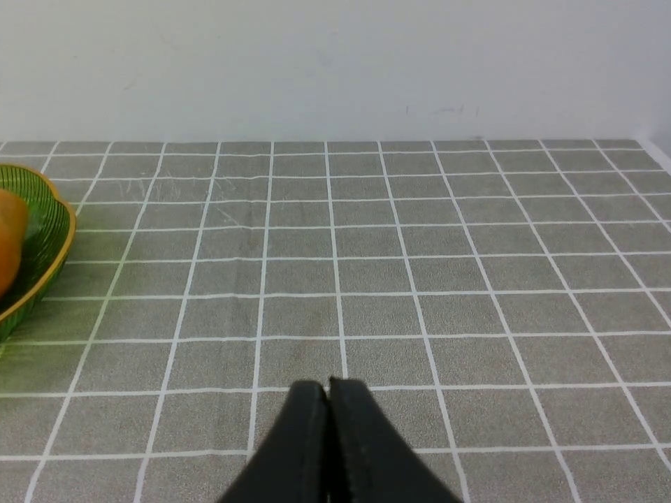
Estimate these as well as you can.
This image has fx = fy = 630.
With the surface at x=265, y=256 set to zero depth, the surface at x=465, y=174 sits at 10.0cm.
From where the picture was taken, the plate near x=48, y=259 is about 38.2cm away.
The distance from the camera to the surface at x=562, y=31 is 52.2cm.
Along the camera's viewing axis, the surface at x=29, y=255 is 39.5cm out.
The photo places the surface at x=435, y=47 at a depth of 52.7cm.
